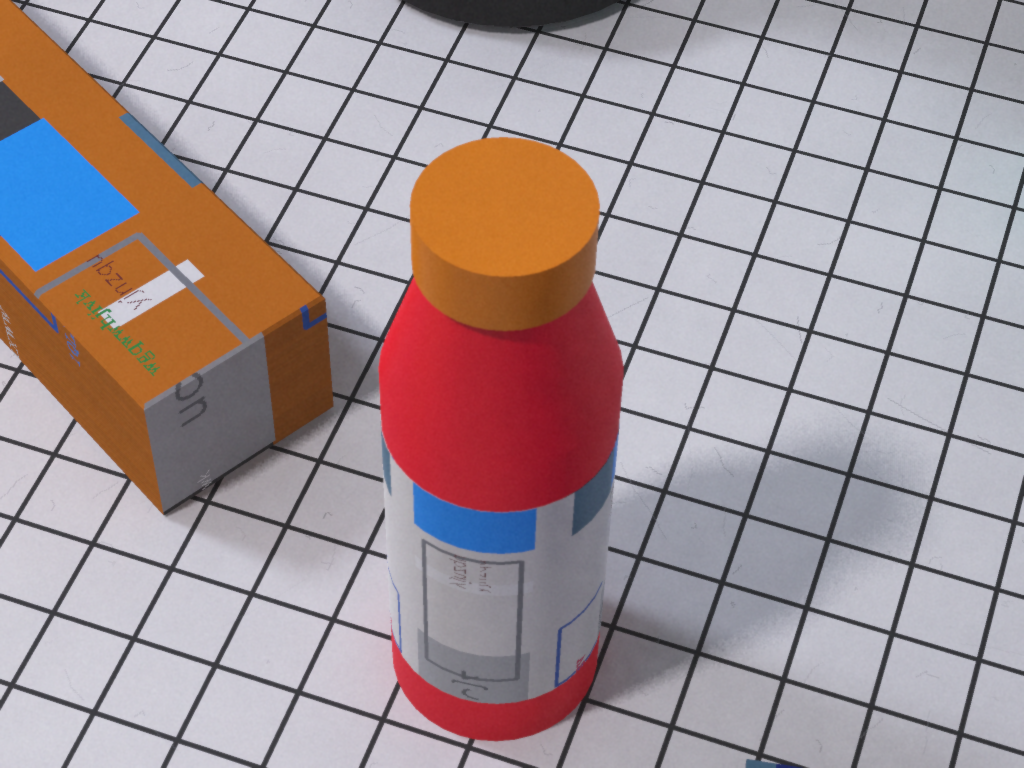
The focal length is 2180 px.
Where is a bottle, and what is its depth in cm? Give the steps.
Pixel: (499, 442)
Opposite edges: (381, 439), (617, 439)
Apparent size = 617 - 381 = 236 px
True size ≈ 4.1 cm
Depth = focal length · true size / apparent size = 2180 · 4.1 / 236 = 37.9 cm
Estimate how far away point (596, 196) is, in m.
0.345
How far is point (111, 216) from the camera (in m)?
0.470
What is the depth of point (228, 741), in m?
0.435
